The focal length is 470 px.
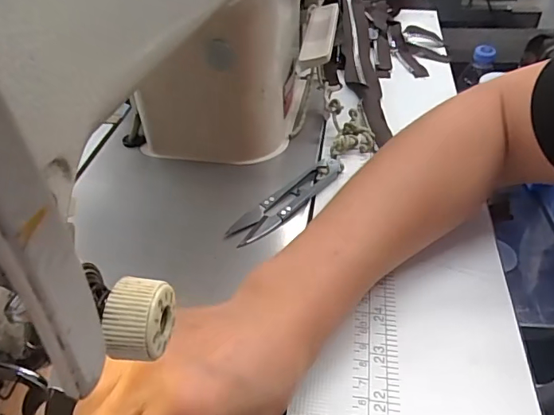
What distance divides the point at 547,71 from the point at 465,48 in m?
1.522

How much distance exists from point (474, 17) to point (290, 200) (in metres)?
2.268

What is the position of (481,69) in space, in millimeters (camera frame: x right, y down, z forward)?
(331, -223, 757)

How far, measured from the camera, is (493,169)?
275 millimetres

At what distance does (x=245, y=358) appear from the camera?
7.35 inches

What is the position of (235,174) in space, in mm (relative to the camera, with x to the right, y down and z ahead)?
(-32, -25, 357)

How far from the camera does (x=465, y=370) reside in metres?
0.238

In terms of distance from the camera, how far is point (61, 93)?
25.03 inches

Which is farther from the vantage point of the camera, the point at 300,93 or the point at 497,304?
the point at 300,93

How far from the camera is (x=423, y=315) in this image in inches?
10.36

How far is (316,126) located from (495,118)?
0.536ft

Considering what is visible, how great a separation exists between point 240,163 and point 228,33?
0.334 ft

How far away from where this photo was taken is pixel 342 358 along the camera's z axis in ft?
0.798

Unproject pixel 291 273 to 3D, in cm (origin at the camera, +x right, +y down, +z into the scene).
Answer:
(0.7, 3.2, 23.0)

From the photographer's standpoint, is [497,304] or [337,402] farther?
[497,304]

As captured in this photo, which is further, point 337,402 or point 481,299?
point 481,299

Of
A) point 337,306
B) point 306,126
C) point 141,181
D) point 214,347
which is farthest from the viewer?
point 306,126

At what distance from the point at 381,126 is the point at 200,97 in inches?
6.24

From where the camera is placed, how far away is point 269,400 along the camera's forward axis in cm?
18.8

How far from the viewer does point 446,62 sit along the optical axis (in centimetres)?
50.2

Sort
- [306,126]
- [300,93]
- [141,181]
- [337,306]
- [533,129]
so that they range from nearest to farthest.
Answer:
[337,306]
[533,129]
[141,181]
[306,126]
[300,93]

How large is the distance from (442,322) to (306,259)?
3.49 inches

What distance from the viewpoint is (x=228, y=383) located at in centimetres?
17.2
